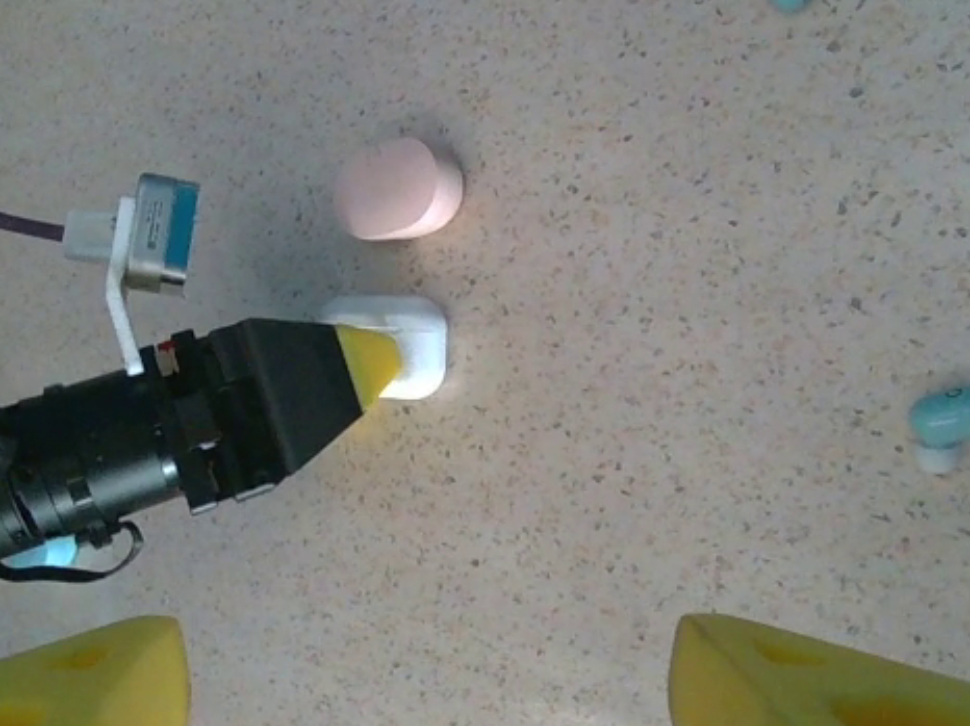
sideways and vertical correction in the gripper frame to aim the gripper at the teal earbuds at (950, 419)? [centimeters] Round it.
right 15, down 5

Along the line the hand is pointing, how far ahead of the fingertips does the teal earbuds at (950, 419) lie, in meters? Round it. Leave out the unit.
0.13

